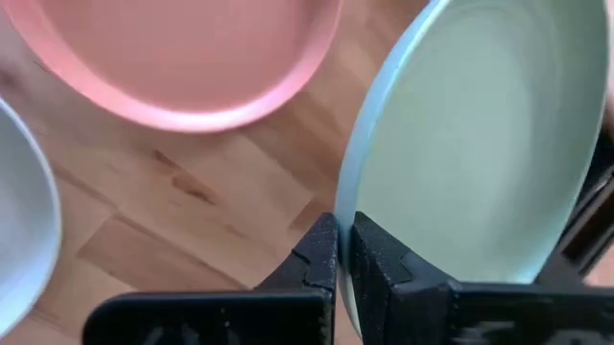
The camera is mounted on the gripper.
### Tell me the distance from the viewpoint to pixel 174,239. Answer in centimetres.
~22.4 centimeters

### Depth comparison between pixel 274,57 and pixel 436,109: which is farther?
pixel 274,57

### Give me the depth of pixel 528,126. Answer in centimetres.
~16.9 centimeters

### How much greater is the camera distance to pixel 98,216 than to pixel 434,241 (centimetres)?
~5.3 centimeters

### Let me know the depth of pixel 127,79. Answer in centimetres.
~19.5 centimeters

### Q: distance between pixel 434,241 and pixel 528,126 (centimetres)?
~8.5 centimeters

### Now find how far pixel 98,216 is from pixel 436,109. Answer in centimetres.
~21.7 centimeters

